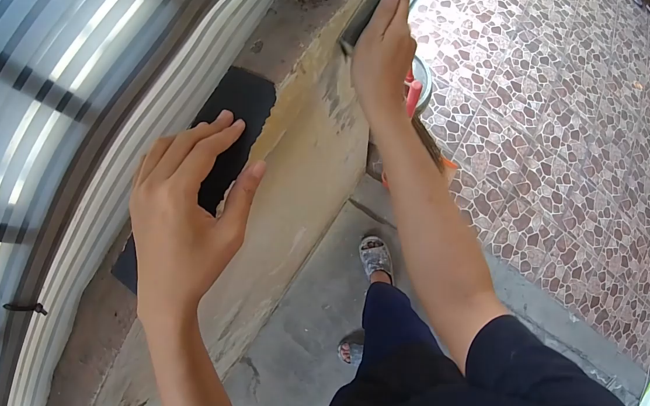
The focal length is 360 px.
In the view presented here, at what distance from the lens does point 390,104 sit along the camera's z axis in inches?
14.30

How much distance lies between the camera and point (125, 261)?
294 millimetres

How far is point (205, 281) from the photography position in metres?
0.259

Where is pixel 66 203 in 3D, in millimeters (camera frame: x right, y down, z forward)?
(-187, -2, 212)

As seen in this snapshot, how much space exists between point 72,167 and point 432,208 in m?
0.336

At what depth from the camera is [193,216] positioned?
0.806 ft

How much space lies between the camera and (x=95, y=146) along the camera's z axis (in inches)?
8.52

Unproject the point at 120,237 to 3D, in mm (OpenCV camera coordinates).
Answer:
(-191, 31, 298)

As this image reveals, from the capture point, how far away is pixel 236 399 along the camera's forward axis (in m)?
1.314

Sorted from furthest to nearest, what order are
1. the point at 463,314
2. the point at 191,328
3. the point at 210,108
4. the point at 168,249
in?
1. the point at 463,314
2. the point at 210,108
3. the point at 191,328
4. the point at 168,249

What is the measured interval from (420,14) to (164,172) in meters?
1.780

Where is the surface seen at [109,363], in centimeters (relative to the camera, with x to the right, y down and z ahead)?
(-21.0, 15.6, 28.0)

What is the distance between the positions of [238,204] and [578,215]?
1657 mm

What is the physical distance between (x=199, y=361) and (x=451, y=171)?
1395 millimetres

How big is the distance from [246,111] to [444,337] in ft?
1.034

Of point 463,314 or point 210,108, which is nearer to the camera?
point 210,108

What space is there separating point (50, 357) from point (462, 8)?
2081mm

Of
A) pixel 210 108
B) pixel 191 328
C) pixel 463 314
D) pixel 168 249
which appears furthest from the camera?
pixel 463 314

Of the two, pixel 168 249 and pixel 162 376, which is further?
pixel 162 376

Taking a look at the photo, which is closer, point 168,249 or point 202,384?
point 168,249

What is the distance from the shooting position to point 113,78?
195 millimetres

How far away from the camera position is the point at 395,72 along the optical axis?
14.05 inches

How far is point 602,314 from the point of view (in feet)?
4.172
